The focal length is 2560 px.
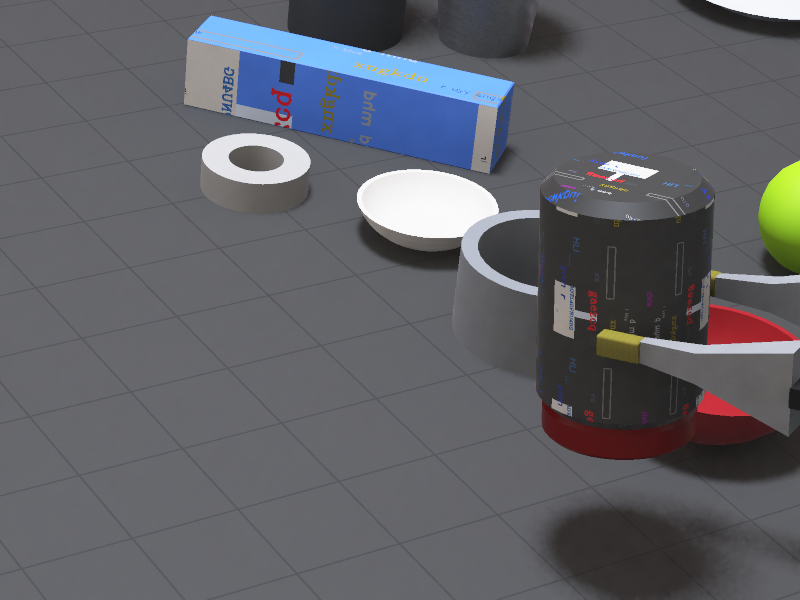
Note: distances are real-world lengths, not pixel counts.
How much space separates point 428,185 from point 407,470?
272 millimetres

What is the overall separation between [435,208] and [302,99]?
0.124m

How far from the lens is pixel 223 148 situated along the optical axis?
4.842 feet

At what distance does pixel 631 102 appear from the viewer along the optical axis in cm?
162.5

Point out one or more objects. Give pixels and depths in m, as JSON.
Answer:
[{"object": "bowl", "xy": [424, 208], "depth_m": 1.467}]

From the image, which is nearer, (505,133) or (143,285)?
(143,285)

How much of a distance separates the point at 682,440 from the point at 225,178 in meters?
0.392

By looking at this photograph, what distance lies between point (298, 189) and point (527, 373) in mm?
206

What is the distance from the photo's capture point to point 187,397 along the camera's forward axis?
1281 mm

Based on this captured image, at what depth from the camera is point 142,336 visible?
1.327 meters

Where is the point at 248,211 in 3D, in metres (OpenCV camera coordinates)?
(-0.086, -0.050, 1.451)

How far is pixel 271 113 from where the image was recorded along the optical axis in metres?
1.545

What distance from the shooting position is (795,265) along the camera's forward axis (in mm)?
1429

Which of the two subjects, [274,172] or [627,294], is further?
[274,172]

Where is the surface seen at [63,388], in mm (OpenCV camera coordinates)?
(-168, 44, 1277)

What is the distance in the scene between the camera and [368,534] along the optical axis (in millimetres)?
1195

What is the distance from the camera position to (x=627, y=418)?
1.133m

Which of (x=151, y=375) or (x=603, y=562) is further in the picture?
(x=151, y=375)
